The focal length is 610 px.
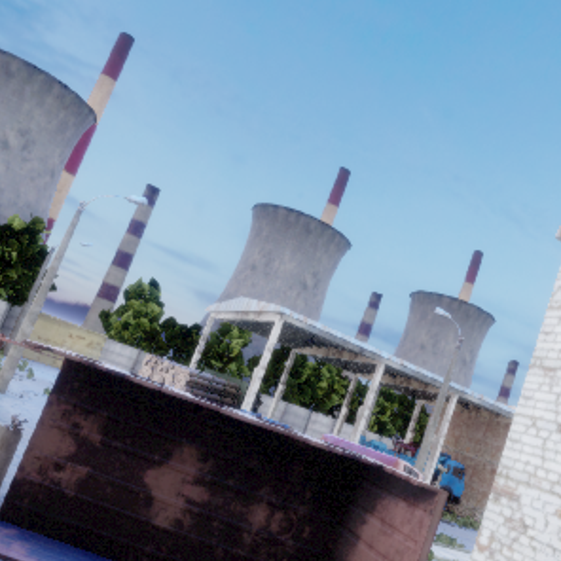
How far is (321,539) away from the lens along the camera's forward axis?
10.0m

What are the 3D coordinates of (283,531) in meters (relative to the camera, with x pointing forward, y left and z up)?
(10.15, -0.10, -4.35)

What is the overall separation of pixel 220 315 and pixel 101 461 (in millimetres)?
32331

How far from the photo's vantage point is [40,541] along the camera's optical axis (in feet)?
33.8

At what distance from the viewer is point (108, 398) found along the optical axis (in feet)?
36.2

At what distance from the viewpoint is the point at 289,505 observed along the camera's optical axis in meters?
10.2

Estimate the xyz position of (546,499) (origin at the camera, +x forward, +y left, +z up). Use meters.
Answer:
(14.24, -6.85, -5.65)

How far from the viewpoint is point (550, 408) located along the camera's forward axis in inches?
605

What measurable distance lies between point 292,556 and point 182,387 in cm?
2277

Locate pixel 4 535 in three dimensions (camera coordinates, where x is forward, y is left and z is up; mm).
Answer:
(10086, 4271, -4116)

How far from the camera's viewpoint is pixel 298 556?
1002 cm

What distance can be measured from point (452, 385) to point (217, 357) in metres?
30.3

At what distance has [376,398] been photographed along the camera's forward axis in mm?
63083

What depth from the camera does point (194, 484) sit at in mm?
10518

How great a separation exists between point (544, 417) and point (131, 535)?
1092 cm

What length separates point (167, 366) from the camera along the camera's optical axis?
108ft
